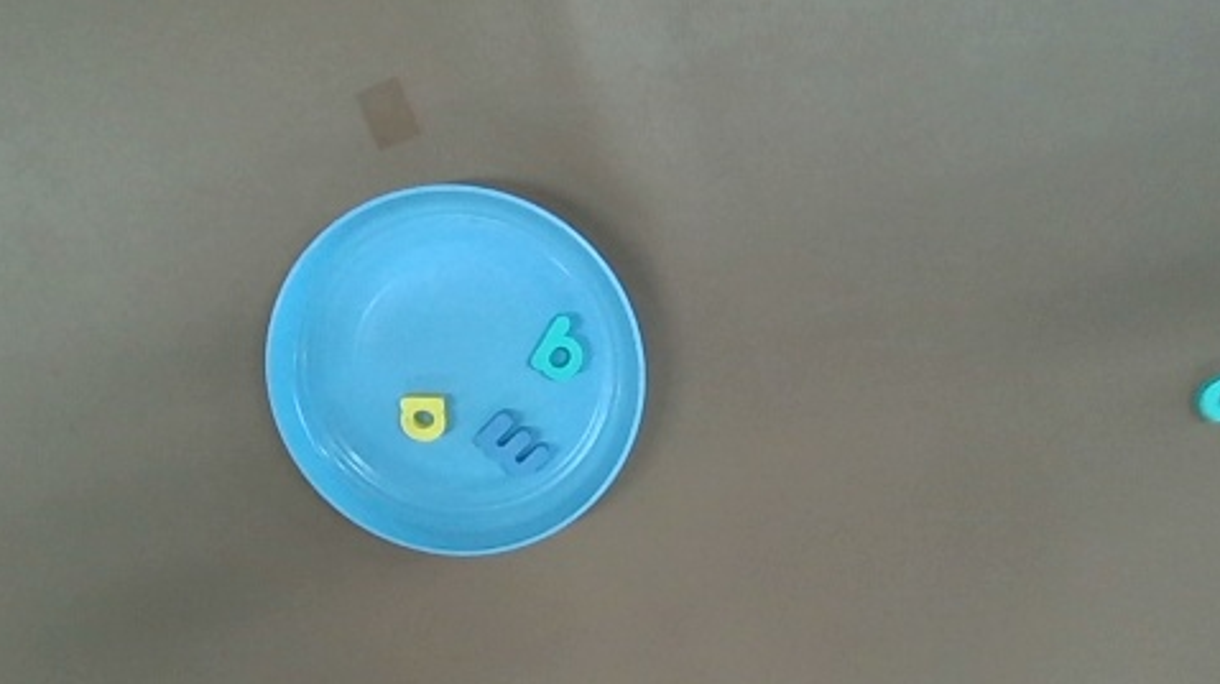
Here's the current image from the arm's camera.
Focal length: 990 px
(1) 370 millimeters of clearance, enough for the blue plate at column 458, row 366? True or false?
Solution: True.
